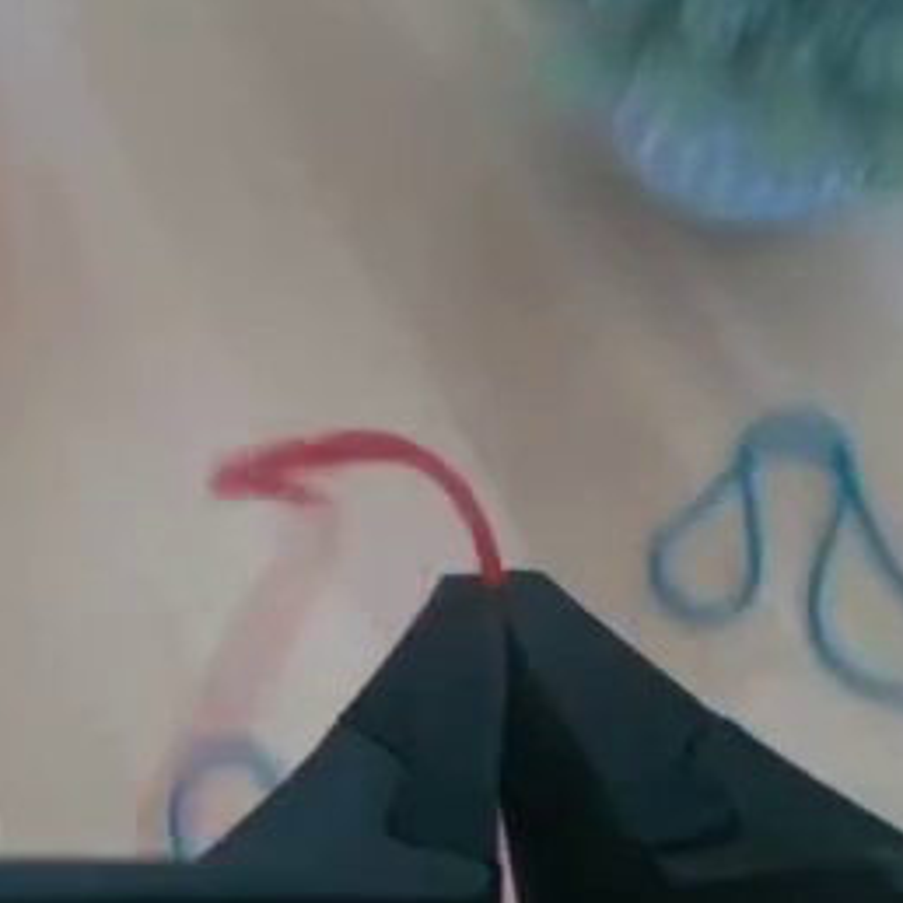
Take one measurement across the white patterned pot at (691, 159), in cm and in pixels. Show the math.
Actual span ≈ 6.6 cm
Edge pixels: (612, 135), (837, 210)
Span in pixels = √((837 - 612)² + (210 - 135)²) = 237 px
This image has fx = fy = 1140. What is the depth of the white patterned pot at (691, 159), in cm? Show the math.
Distance from the camera = focal length · actual span / span in pixels = 1140 · 6.6 / 237 = 31.7 cm
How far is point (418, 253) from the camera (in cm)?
32.4
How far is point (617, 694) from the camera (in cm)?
7.9
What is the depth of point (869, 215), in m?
0.348
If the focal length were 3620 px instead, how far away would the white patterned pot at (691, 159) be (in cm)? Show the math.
Distance from the camera = focal length · actual span / span in pixels = 3620 · 6.6 / 237 = 100.8 cm
